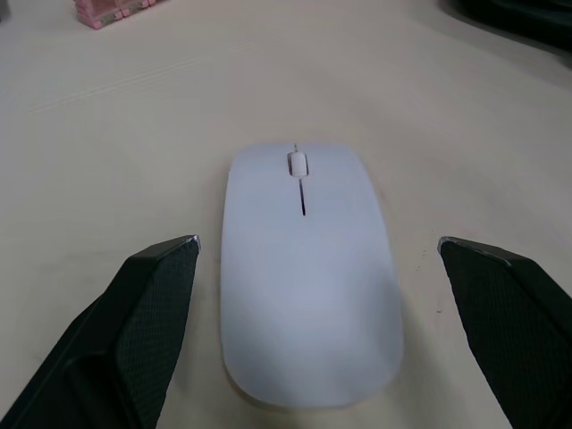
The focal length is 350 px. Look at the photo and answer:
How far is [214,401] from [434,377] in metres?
0.066

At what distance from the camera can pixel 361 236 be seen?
12.7 centimetres

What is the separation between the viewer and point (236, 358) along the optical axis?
0.350 ft

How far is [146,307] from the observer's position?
0.218ft

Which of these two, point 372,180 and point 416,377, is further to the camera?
point 372,180

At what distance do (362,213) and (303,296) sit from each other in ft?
0.132

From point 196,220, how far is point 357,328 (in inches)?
3.07

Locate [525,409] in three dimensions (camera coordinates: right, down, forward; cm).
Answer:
(4.5, 3.7, 6.6)

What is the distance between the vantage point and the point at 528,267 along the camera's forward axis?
0.235 ft

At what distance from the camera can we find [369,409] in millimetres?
100

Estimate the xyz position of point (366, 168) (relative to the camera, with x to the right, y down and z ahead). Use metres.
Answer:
(0.039, -0.022, 0.169)

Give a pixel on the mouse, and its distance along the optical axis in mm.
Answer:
(309,267), 120 mm

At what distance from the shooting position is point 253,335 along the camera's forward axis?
0.355ft

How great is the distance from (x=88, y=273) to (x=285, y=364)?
81 mm

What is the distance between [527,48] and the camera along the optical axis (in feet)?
0.819

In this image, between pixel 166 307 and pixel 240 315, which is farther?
pixel 240 315

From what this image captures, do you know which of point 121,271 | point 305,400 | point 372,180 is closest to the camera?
point 121,271

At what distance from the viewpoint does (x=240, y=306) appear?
0.112 metres
